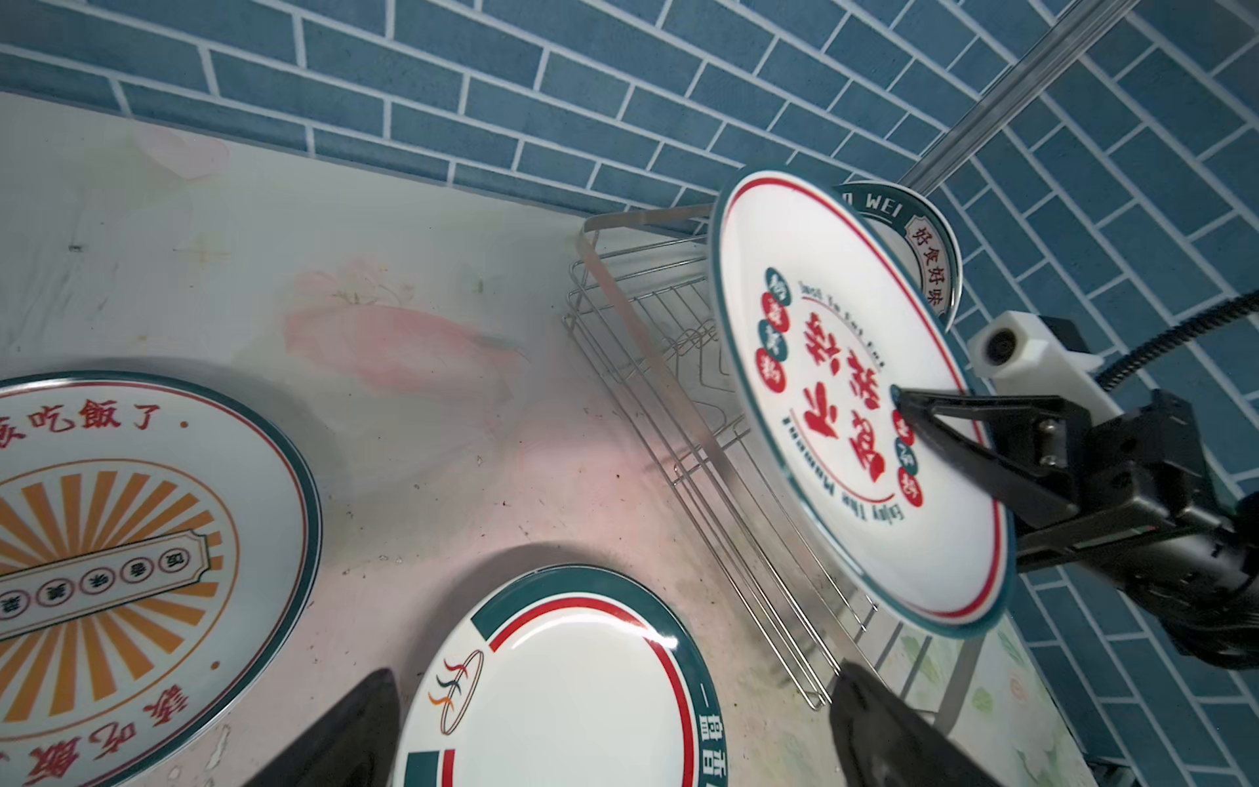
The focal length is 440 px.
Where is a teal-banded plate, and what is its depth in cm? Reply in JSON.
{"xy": [566, 692], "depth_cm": 28.8}
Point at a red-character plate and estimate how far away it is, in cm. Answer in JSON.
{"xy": [915, 528], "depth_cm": 18.1}
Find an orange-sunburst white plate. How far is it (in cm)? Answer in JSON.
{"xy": [159, 501], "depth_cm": 22.3}
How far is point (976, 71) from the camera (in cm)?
54.8
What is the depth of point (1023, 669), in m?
0.53
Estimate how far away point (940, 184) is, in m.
0.64
